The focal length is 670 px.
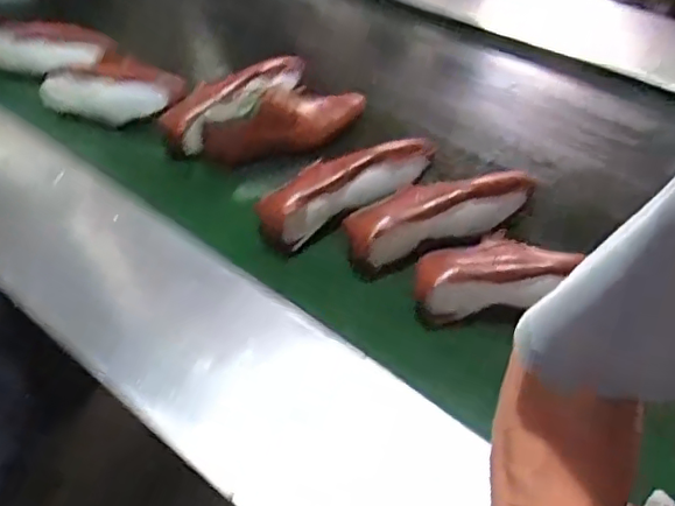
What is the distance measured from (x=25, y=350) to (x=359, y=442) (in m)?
0.55

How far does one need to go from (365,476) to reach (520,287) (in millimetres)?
304

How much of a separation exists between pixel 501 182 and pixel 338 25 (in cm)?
68.0

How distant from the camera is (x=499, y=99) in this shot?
1200 mm

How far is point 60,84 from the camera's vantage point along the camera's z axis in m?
1.21

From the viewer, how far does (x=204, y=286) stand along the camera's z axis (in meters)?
0.93

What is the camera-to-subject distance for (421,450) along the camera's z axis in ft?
2.45

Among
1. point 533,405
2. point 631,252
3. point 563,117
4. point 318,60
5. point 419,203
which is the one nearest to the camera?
point 631,252

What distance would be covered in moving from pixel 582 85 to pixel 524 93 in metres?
0.10

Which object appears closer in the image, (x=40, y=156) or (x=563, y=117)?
(x=563, y=117)

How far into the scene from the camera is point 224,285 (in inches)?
36.26

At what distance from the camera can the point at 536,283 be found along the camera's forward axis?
84.0 centimetres

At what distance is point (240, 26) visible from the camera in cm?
173.4

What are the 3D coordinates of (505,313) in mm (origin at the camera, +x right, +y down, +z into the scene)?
(216, 77, 868)

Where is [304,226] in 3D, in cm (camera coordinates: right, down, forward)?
(-4.7, -3.8, 96.6)

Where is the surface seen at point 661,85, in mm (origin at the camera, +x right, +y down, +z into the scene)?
(572, -295, 1198)

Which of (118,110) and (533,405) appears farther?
(118,110)

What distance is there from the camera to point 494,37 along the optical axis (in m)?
1.36

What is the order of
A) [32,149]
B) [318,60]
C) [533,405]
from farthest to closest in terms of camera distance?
[318,60] → [32,149] → [533,405]

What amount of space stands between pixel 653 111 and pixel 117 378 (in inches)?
38.51

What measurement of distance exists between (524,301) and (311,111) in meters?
0.51

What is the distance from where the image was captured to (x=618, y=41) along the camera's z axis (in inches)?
54.23

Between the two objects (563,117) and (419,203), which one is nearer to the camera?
(419,203)
